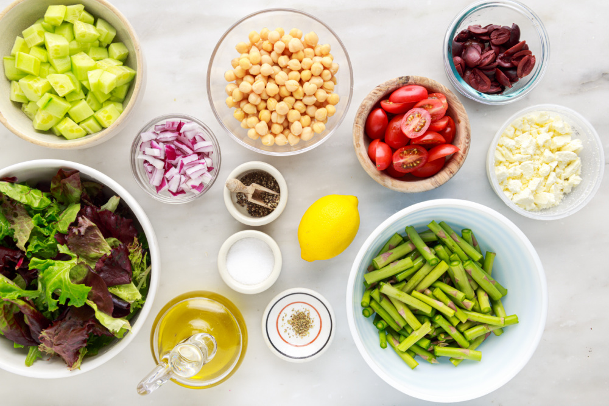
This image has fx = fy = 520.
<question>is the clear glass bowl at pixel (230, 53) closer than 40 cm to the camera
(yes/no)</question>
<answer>No</answer>
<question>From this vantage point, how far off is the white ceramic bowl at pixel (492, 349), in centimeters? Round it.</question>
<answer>Approximately 51 cm</answer>
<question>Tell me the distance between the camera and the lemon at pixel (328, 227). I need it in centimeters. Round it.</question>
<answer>Approximately 49 cm</answer>
